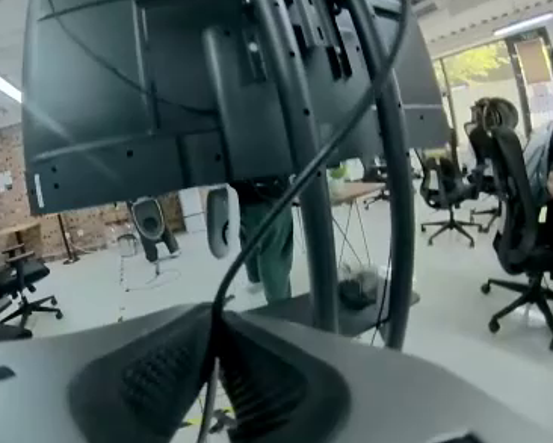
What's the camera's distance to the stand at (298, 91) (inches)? Around 12.4 in.
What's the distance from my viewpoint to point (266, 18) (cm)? Estimated at 28.2 cm.
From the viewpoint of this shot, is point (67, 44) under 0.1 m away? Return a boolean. False
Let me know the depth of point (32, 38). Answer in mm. Looks like 204 mm.
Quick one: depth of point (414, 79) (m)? 0.584 m, roughly.
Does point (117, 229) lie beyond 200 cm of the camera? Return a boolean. True
